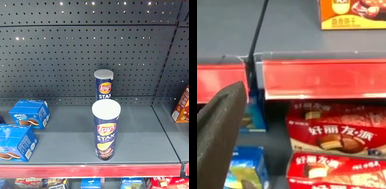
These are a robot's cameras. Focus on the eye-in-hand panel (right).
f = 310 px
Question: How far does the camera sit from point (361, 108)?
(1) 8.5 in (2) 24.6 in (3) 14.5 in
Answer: 2

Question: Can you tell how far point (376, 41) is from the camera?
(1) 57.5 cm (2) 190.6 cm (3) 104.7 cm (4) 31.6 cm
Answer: 4

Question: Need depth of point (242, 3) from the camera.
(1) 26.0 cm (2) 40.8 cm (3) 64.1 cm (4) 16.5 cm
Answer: 2

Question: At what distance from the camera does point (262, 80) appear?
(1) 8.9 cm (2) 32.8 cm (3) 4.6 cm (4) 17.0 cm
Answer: 2

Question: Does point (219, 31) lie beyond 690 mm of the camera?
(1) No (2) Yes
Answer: 1

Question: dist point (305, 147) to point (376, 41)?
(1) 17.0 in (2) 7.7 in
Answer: 1

